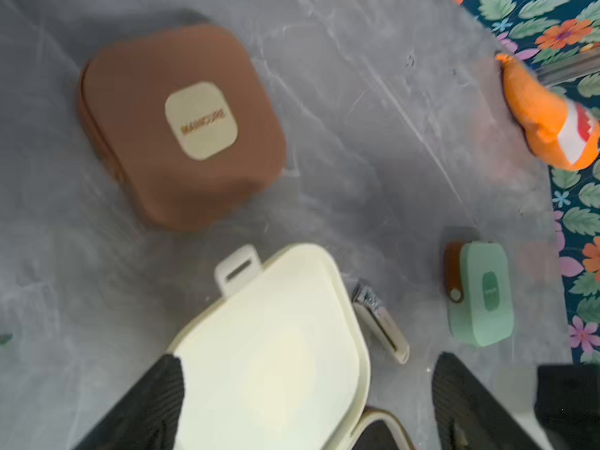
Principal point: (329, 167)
Express the lid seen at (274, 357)'s location in a fingertip-centered frame whose axes match the camera (x right, y down, z forward). Units: cm.
[-2.0, 3.5, 7.9]
